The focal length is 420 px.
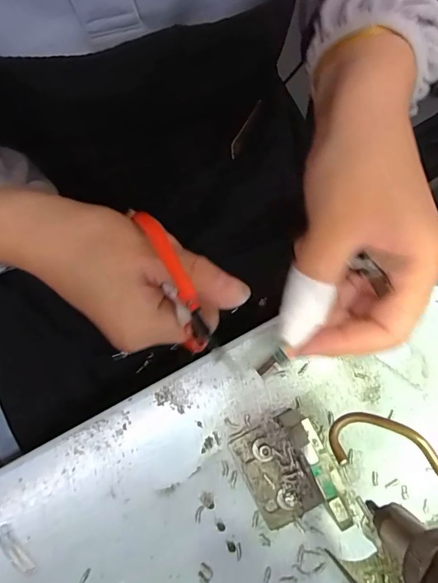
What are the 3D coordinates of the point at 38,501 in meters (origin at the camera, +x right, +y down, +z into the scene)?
(-0.095, 0.111, 0.223)

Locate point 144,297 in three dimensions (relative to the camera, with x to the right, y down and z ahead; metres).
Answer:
(-0.035, 0.003, 0.201)

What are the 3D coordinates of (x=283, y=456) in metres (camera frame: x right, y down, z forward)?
(0.034, 0.087, 0.225)

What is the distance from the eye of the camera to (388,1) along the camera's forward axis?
212 millimetres

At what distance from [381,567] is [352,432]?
3.28 inches

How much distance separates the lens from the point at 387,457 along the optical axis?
23.0 cm

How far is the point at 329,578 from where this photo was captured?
0.220 meters

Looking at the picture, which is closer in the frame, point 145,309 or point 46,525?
point 145,309

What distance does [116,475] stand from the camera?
0.226 metres

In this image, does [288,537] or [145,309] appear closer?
[145,309]

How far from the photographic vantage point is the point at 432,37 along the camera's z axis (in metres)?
0.219

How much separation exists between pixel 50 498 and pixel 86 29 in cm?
24.5

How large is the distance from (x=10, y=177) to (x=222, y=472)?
20.8 centimetres

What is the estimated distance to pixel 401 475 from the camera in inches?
9.01

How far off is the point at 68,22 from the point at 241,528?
10.83 inches

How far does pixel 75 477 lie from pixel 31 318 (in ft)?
0.831

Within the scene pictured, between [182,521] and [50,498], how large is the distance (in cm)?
7.1

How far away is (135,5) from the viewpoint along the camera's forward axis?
21.0 centimetres

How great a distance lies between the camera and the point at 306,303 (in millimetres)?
176

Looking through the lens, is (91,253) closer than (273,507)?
Yes

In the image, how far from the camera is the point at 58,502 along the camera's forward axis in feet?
0.734
